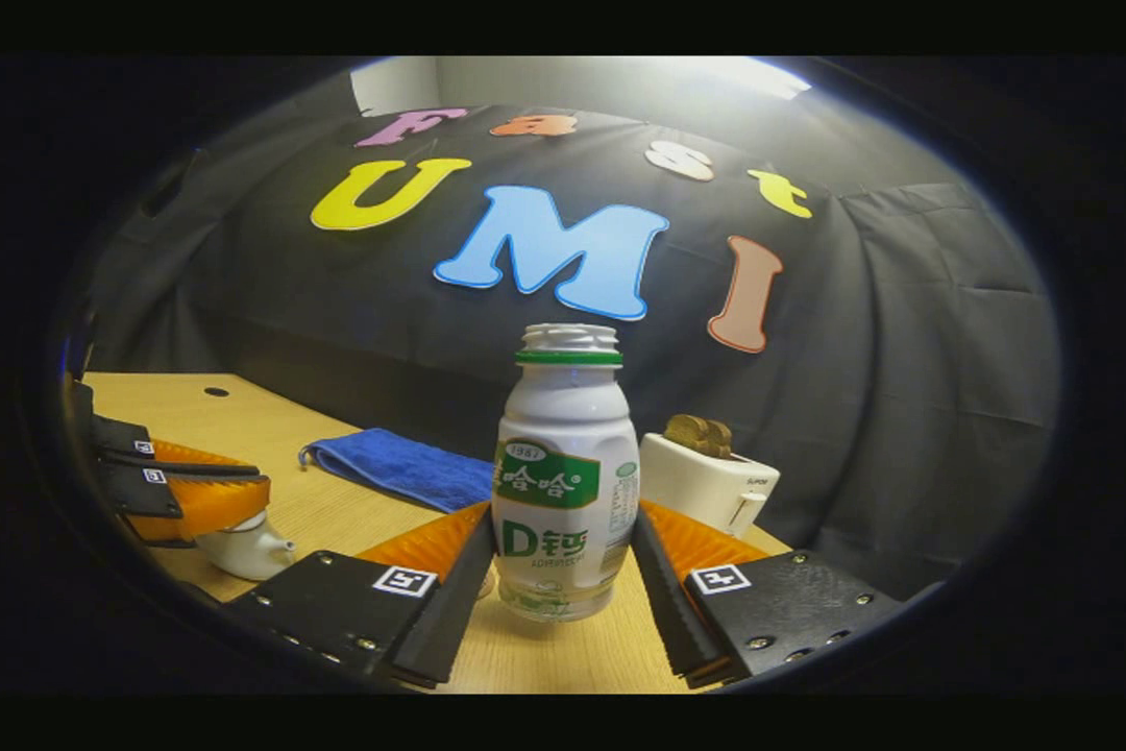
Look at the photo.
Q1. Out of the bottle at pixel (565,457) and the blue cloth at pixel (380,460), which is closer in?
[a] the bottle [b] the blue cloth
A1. a

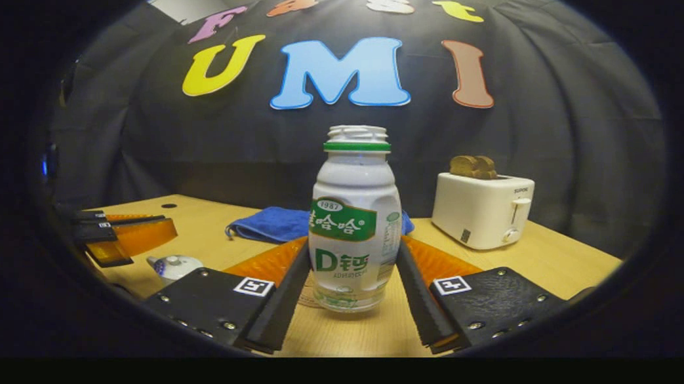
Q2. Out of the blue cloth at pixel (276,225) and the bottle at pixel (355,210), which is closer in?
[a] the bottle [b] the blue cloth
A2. a

